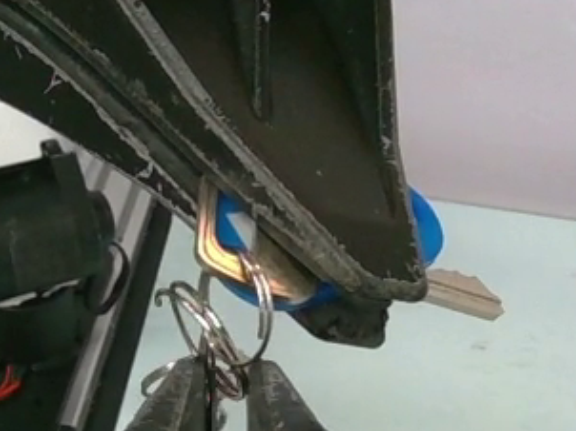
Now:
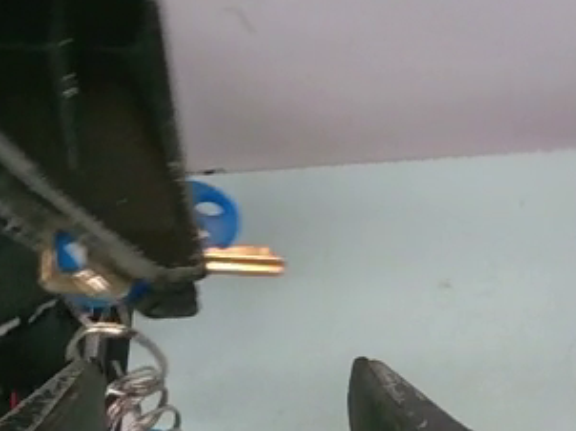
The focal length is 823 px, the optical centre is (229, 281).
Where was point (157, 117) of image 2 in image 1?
moved
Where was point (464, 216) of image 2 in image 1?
[510, 277]
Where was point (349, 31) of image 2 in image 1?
[431, 57]
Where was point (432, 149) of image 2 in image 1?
[484, 196]
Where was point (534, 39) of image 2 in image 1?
out of view
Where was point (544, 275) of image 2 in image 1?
out of view
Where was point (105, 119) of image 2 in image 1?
moved
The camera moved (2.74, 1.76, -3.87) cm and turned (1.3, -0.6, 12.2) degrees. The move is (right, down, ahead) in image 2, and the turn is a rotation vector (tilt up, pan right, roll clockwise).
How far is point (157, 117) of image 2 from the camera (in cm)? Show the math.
Match in image 1: it moved, so can't triangulate
Depth: about 18.9 cm
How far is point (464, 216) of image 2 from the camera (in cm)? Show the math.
Match in image 1: (510, 277)
Lens distortion: small
With the camera's turn undone = (510, 277) rotated by (-1.3, 0.6, -12.2) degrees = (514, 235)
Shift in x = 514 - 464 = 50 px
Pixels from centre = 514 - 229 = 285 px
Depth = (focal length * move right - pixels from centre * move ahead) / shift = (823 * 2.74 - 285 * (-3.87)) / 50 = (2255.02 - (-1102.95)) / 50 = 3357.97 / 50 = 67.2 cm
